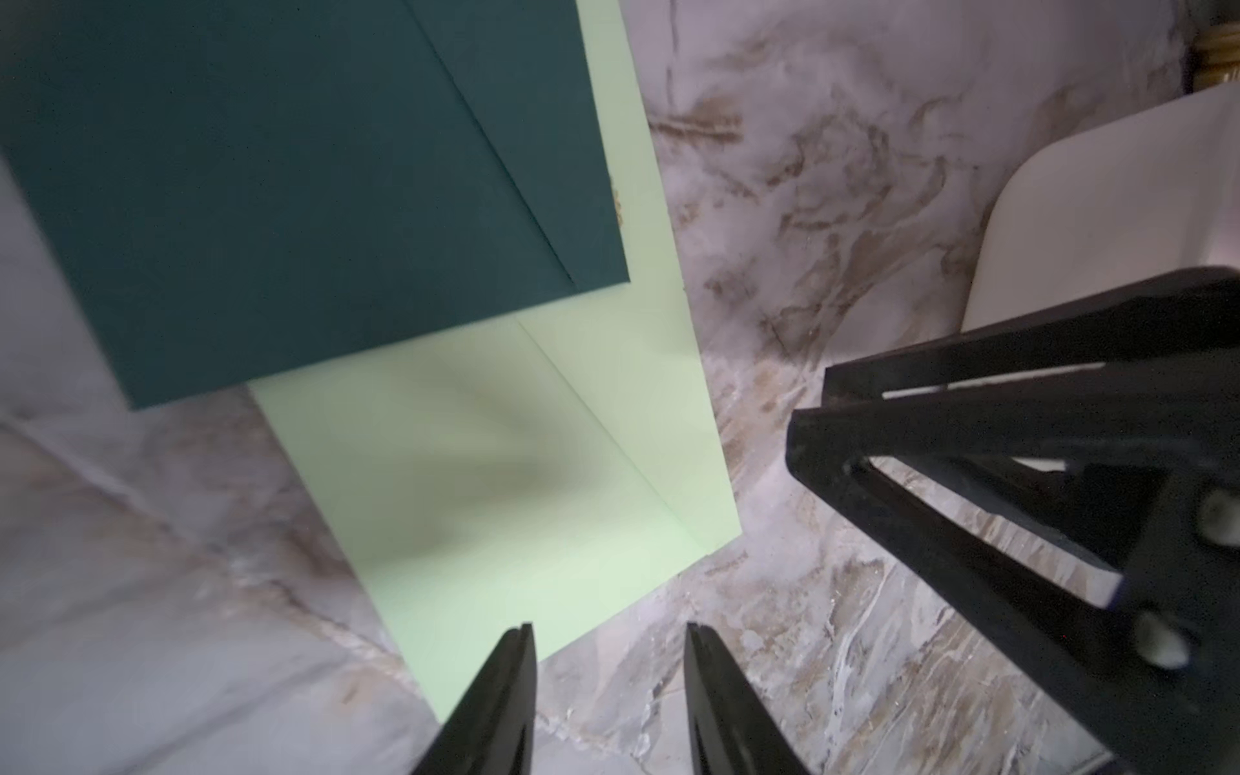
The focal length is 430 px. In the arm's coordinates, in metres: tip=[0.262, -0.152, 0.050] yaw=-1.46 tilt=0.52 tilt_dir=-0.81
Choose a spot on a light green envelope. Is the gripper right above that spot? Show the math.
Light green envelope: at (506, 453)
Spot straight below the gripper: (559, 559)
Error right in the picture ≈ -0.014 m
Error up in the picture ≈ 0.033 m
Picture right, in the arm's axes = (cos(yaw), sin(yaw)) = (cos(-1.46), sin(-1.46)) = (0.111, -0.994)
Picture up, in the arm's axes = (-sin(yaw), cos(yaw)) = (0.994, 0.111)
Move = error right · picture right + error up · picture up = -0.014 · (0.111, -0.994) + 0.033 · (0.994, 0.111) = (0.031, 0.018) m
Target = tip + move = (0.262, -0.152) + (0.031, 0.018) = (0.293, -0.134) m
Length of the move = √(0.031² + 0.018²) = 0.036 m
Lined up (within 0.02 m)? 0.036 ≥ 0.02, so no
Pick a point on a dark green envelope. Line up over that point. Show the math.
Dark green envelope: at (307, 181)
Spot straight below the gripper: (559, 559)
Error right in the picture ≈ -0.053 m
Error up in the picture ≈ 0.092 m
Picture right, in the arm's axes = (cos(yaw), sin(yaw)) = (cos(-1.46), sin(-1.46)) = (0.111, -0.994)
Picture up, in the arm's axes = (-sin(yaw), cos(yaw)) = (0.994, 0.111)
Move = error right · picture right + error up · picture up = -0.053 · (0.111, -0.994) + 0.092 · (0.994, 0.111) = (0.086, 0.063) m
Target = tip + move = (0.262, -0.152) + (0.086, 0.063) = (0.348, -0.089) m
Length of the move = √(0.086² + 0.063²) = 0.107 m
Already lined up (within 0.02 m)? 0.107 ≥ 0.02, so no
